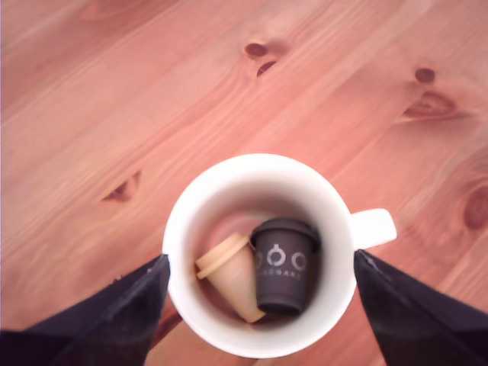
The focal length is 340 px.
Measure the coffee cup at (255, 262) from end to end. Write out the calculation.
Actual size ≈ 8.3 cm
Edge pixels: (204, 338), (317, 172)
Size in pixels = √((317 - 204)² + (338 - 172)²) = 201 px
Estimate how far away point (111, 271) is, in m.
0.215
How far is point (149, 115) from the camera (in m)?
0.248
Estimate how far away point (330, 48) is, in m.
0.269
